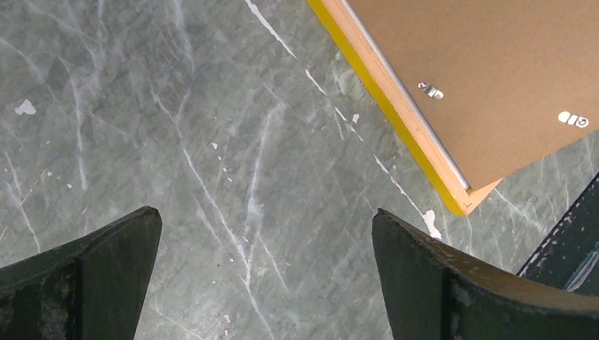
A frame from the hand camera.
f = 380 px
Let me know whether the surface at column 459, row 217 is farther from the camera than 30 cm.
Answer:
yep
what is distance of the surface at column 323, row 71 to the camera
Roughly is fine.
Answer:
34 cm
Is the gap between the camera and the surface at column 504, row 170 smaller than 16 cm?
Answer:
nope
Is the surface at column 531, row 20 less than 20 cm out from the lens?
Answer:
nope
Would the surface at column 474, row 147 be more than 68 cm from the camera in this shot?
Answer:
nope
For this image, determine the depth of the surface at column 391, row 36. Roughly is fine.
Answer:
33 cm
